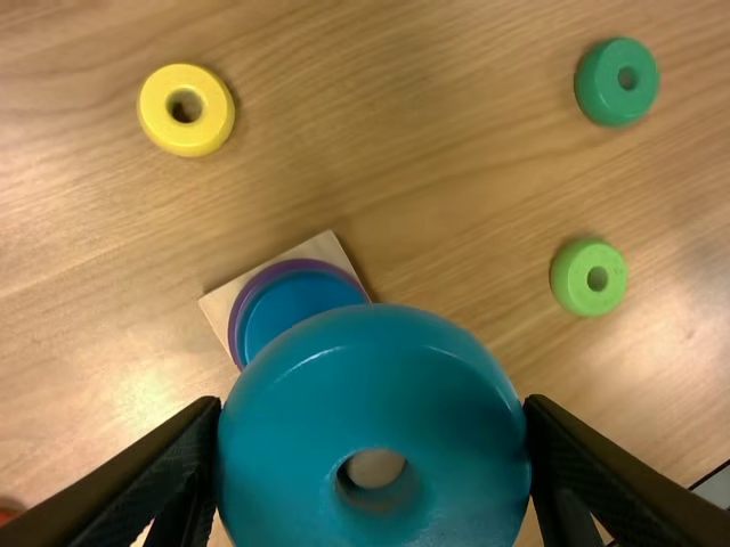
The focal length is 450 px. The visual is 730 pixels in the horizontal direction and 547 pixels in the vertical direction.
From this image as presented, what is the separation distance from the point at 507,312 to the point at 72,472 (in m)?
0.279

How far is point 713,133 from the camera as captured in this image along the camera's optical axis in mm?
342

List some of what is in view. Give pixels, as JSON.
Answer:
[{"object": "light blue ring", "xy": [342, 399]}, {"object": "dark blue ring", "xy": [286, 316]}]

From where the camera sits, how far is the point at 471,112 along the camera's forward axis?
0.957 ft

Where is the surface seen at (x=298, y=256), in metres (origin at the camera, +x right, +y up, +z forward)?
(-0.040, 0.008, 0.251)

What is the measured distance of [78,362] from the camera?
0.799 feet

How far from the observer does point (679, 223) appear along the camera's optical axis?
13.31 inches

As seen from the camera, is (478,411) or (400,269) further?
(400,269)

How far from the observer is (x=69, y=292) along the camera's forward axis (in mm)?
240

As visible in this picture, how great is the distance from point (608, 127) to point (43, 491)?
0.423 meters

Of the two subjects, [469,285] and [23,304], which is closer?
[23,304]

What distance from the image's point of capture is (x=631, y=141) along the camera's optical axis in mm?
324

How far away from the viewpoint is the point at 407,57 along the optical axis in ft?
0.916

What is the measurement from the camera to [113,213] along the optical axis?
24.4cm

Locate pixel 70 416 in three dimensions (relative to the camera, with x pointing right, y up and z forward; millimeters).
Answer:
(-165, -80, 244)

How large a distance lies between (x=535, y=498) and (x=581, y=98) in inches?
11.87

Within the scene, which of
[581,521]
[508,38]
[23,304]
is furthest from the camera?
[508,38]

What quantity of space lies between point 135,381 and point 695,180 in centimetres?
41.5
